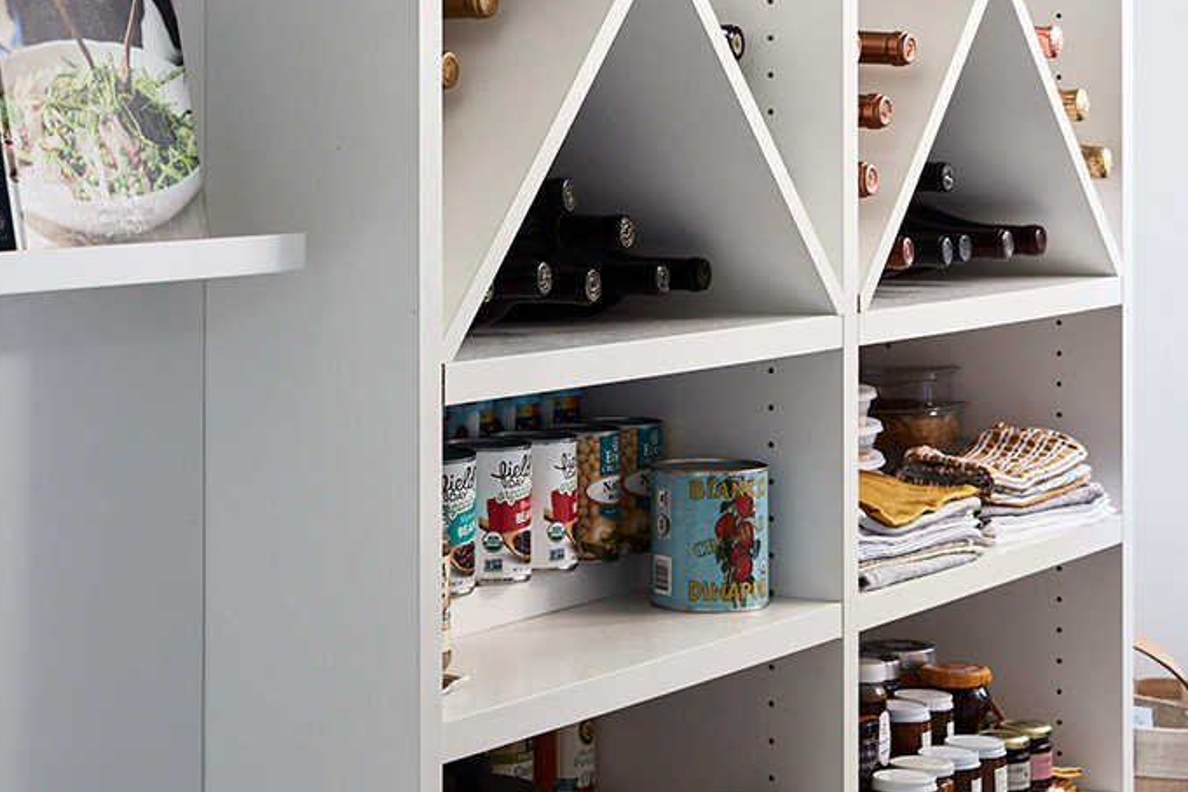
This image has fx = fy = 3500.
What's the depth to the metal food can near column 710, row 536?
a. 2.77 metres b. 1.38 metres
a

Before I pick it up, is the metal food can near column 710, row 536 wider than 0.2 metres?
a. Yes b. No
b

